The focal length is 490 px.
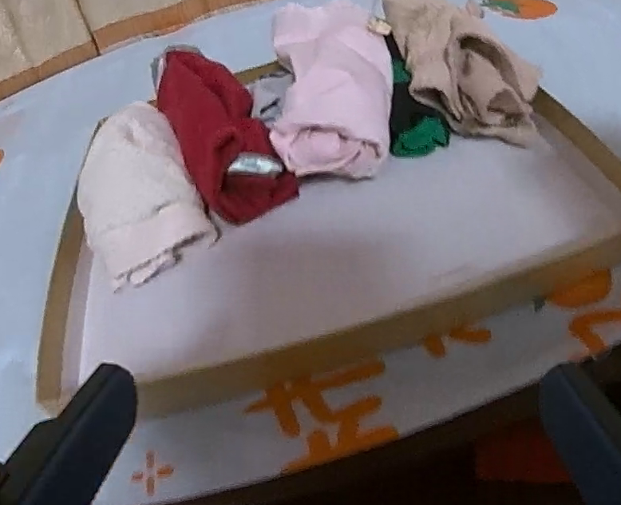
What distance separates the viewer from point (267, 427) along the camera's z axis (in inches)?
7.08

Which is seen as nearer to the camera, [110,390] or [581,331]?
[110,390]

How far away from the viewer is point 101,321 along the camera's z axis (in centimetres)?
23.8

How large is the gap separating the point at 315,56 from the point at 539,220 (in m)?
0.153

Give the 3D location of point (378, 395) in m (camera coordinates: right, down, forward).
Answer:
(0.025, 0.054, 0.180)

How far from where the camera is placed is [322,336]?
17.8cm

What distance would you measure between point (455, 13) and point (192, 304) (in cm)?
21.8

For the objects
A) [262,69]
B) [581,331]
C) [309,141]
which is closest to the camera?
[581,331]

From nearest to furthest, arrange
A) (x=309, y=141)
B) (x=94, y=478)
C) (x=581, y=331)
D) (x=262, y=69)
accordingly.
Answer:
(x=94, y=478) → (x=581, y=331) → (x=309, y=141) → (x=262, y=69)

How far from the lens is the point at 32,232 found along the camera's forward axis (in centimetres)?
31.7

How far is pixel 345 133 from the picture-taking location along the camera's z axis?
0.787 feet

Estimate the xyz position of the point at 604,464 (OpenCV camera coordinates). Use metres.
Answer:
(0.053, 0.040, 0.072)

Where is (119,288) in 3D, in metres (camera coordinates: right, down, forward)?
(-0.103, 0.020, 0.251)

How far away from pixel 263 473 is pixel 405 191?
0.162 metres

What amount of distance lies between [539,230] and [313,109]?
12.8 centimetres

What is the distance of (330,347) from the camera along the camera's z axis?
18.3cm

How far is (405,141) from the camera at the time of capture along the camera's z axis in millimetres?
270

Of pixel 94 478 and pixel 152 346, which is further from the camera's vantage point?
pixel 152 346

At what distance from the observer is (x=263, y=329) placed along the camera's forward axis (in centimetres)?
21.6

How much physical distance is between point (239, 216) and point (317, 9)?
0.149m

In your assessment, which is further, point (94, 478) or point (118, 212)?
point (118, 212)

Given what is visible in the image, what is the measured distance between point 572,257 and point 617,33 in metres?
0.312

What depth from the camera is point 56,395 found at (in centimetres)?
19.1
